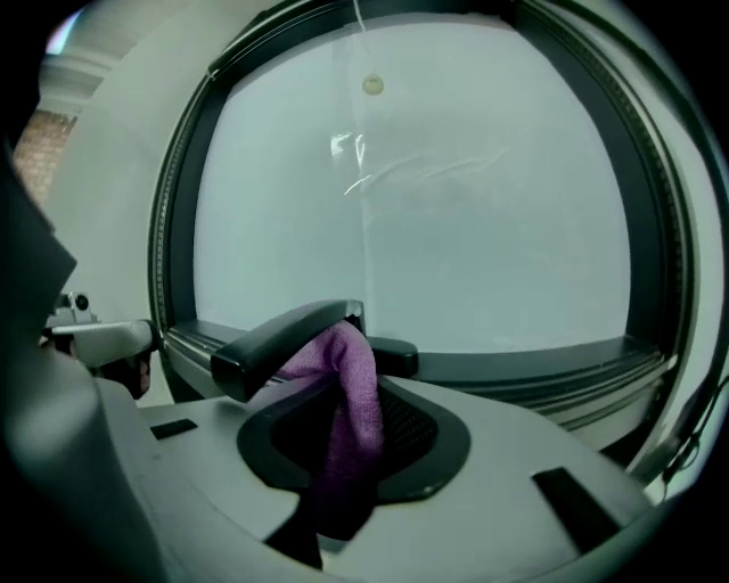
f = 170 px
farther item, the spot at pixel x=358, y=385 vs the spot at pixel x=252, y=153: the spot at pixel x=252, y=153
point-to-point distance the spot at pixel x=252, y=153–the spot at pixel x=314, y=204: 19.5 centimeters
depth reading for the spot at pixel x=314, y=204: 20.0 centimeters
